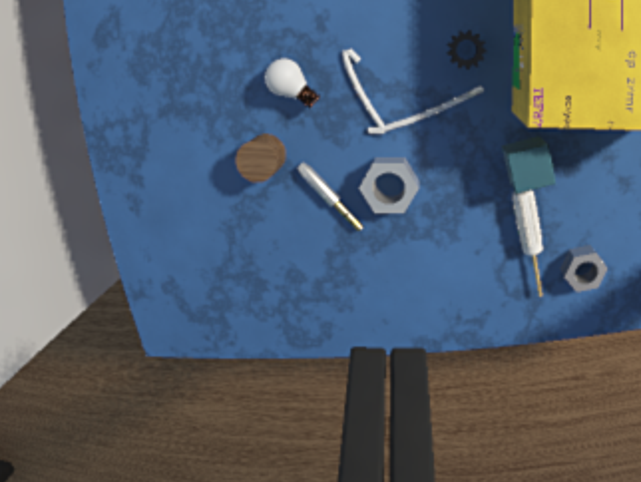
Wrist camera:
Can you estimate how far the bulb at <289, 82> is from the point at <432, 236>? About 165 millimetres.
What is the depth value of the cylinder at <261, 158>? Roughly 393 millimetres from the viewpoint.
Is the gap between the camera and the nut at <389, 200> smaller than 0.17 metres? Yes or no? No
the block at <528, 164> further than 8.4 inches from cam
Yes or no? Yes
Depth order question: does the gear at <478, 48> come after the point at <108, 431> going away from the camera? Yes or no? No
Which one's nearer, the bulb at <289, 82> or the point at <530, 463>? The bulb at <289, 82>, it seems.
